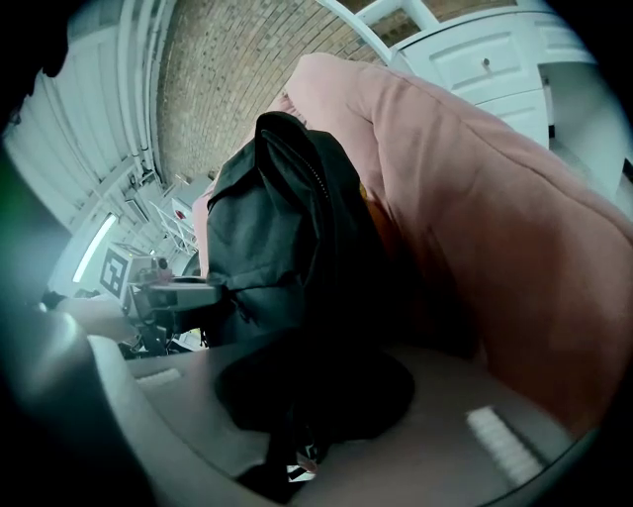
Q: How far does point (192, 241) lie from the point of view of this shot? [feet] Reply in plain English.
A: Its depth is about 7.7 feet.
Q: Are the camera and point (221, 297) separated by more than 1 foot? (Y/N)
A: N
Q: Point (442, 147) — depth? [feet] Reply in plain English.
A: It's 0.3 feet away.
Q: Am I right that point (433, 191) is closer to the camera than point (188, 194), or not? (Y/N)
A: Y
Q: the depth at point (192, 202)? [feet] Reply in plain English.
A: 4.6 feet.
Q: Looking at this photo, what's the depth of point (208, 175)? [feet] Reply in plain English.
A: Somewhere near 5.3 feet.
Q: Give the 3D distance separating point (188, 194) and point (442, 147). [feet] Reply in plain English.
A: They're about 7.1 feet apart.
